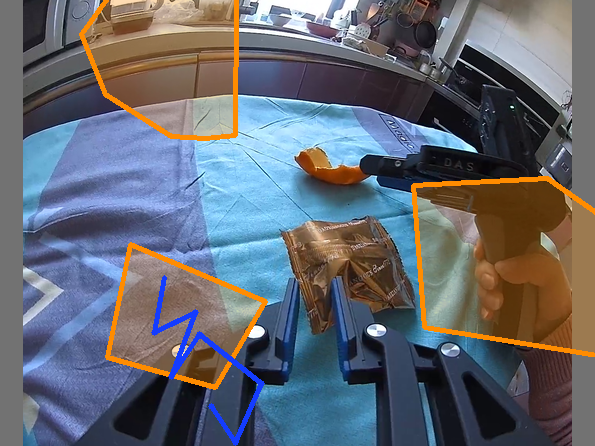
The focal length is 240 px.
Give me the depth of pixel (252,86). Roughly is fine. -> around 56cm
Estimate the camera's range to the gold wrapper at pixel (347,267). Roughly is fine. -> around 13cm
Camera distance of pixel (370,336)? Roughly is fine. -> around 7cm
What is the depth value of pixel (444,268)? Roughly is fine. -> around 19cm
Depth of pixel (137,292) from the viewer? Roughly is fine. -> around 12cm
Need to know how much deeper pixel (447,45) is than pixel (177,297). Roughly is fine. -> around 107cm
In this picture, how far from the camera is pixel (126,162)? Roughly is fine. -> around 18cm
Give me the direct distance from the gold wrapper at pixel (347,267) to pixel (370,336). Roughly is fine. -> around 6cm
